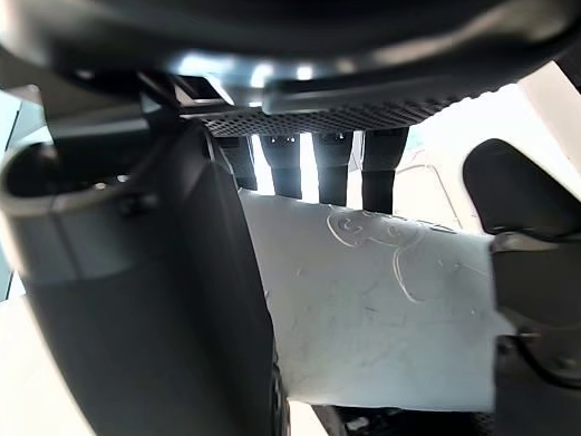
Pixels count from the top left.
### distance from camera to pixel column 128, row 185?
1.6 in

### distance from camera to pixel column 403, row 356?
3.7 in

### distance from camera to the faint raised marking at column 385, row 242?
4.0 in

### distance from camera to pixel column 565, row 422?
2.1 in

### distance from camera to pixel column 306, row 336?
3.6 in

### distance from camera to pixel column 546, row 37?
1.8 in

